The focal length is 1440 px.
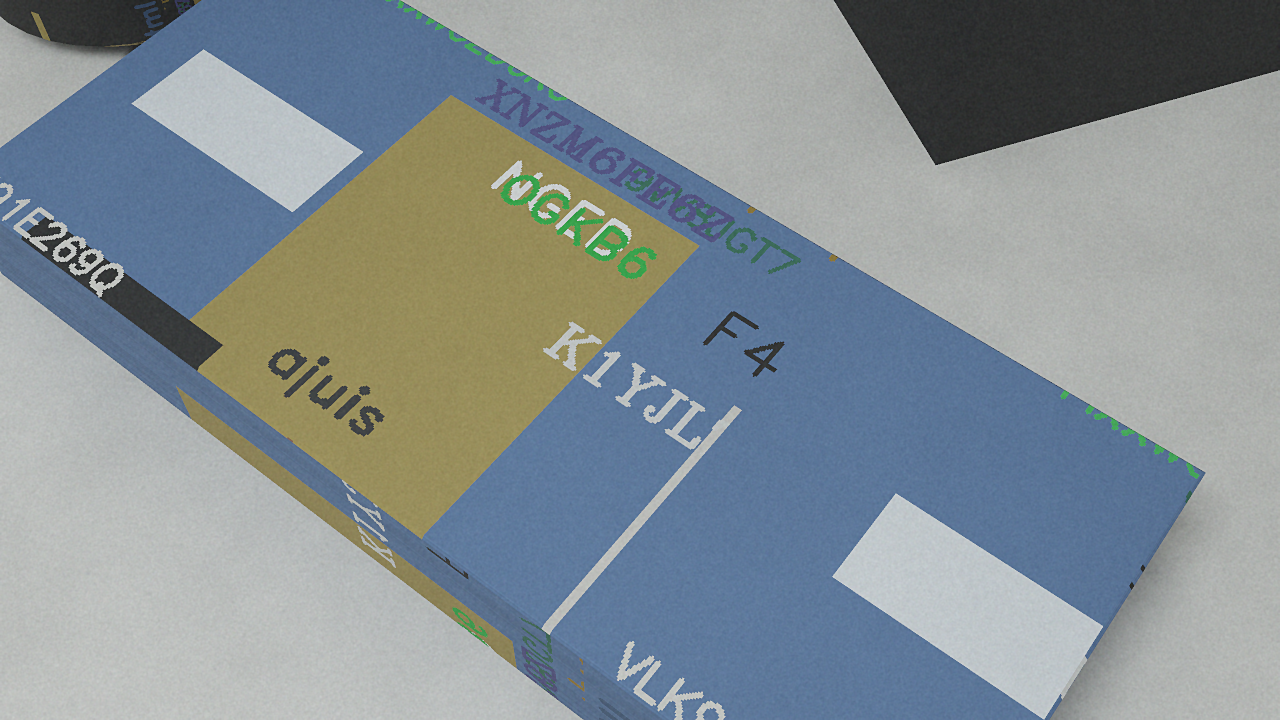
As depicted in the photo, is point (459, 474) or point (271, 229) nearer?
point (459, 474)

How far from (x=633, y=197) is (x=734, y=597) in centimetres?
9.7

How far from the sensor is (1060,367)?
0.336 m

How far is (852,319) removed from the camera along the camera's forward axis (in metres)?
0.301

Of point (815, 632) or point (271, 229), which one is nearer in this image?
point (815, 632)

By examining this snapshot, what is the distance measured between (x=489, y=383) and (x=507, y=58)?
13.1 cm

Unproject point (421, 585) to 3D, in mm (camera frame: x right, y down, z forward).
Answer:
(-45, 46, 296)

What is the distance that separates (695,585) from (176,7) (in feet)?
0.718

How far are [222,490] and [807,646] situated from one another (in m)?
0.135

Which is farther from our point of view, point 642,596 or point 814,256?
point 814,256

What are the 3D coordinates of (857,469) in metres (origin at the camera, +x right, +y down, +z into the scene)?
(0.042, 0.021, 0.281)

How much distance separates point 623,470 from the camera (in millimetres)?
280

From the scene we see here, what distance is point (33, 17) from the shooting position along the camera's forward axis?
0.377 metres

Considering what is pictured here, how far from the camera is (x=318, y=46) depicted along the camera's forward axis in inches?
13.50

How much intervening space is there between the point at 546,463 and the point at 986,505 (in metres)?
0.085

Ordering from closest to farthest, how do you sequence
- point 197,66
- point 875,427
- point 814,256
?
point 875,427
point 814,256
point 197,66

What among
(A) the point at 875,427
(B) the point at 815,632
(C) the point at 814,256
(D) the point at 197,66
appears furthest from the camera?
(D) the point at 197,66

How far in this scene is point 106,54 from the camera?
15.29 inches

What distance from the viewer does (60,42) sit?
382 millimetres

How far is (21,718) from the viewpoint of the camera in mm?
287

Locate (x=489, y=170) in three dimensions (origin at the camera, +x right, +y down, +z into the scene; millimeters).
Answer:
(-34, -42, 322)

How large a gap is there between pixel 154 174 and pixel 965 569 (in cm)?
19.4

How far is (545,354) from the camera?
0.968ft
